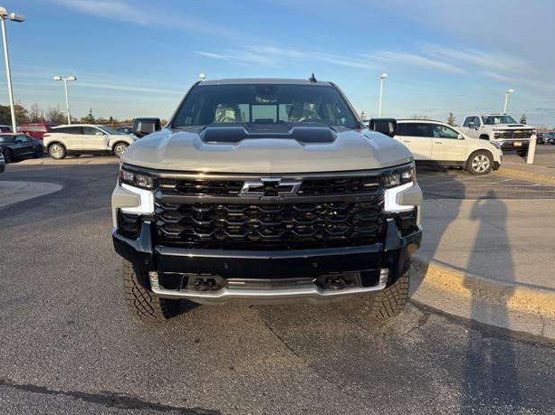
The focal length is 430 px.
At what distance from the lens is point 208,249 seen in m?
2.59

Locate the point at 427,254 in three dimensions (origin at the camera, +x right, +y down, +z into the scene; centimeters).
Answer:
(171, 54, 492)

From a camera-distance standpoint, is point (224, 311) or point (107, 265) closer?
point (224, 311)

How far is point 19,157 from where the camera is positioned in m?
21.9

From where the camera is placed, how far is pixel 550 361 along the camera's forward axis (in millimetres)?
2985

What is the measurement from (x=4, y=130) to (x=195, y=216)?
35.9 meters

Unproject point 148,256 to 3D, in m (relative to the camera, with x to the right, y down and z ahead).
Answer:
(-0.79, 0.30, 2.63)

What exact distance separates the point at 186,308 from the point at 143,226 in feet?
4.24

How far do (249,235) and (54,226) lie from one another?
5.53 meters

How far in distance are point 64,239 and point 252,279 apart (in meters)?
4.58

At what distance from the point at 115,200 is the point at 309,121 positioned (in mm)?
1975

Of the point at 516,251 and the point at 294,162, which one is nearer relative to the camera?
the point at 294,162

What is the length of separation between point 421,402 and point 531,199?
7.94 metres

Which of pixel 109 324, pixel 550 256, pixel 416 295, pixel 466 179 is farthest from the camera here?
pixel 466 179

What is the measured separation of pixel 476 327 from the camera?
3.47 m

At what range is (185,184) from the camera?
2.59m

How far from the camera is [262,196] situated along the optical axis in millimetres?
2562

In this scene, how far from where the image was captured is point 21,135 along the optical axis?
2228 centimetres

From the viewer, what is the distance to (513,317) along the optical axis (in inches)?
144

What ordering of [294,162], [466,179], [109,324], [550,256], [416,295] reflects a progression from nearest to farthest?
1. [294,162]
2. [109,324]
3. [416,295]
4. [550,256]
5. [466,179]

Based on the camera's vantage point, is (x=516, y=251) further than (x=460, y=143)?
No

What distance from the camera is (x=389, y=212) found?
277 centimetres

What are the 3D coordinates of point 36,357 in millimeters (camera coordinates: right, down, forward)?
(-1675, 1045, 2969)
